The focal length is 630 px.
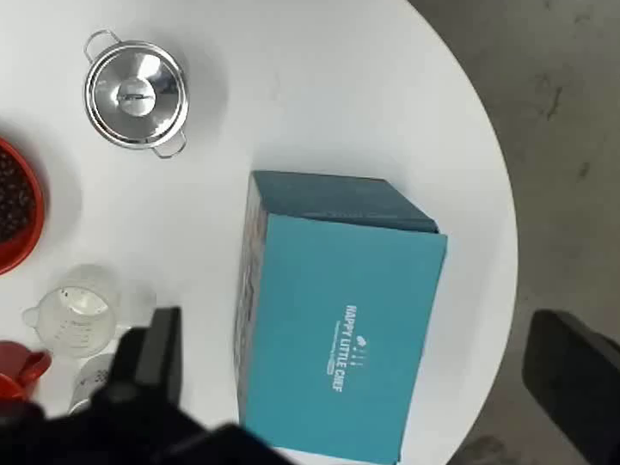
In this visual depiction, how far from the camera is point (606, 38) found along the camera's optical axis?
1.435 m

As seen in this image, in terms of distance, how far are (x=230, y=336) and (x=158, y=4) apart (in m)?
0.374

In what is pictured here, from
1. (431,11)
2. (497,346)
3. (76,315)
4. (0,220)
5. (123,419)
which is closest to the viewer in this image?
(123,419)

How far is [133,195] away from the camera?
675 millimetres

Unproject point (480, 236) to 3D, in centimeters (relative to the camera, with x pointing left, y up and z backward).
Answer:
(-19.1, -0.6, -74.9)

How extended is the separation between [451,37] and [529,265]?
0.554 m

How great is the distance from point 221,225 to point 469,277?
0.968 feet

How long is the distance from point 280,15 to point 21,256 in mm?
363

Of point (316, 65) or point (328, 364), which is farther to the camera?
point (316, 65)

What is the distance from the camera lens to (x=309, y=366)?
0.525 metres

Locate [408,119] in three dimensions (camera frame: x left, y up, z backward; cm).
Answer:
(-10.4, 12.0, -70.0)

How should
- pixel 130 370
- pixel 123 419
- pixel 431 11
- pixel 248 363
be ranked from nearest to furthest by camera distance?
pixel 123 419 < pixel 130 370 < pixel 248 363 < pixel 431 11

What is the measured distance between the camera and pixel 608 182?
1521mm

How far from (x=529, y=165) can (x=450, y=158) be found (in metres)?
0.834

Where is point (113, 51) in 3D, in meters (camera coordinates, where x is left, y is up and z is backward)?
(0.177, 0.164, -0.559)

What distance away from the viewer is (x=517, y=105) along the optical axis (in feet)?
4.740

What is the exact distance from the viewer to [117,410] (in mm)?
106

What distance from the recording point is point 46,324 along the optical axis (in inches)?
26.72

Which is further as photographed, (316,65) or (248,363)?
(316,65)

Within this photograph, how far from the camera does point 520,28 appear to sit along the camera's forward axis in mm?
1405

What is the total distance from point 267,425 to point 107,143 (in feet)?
1.112

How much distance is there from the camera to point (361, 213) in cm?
53.7

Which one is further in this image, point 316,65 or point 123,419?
point 316,65
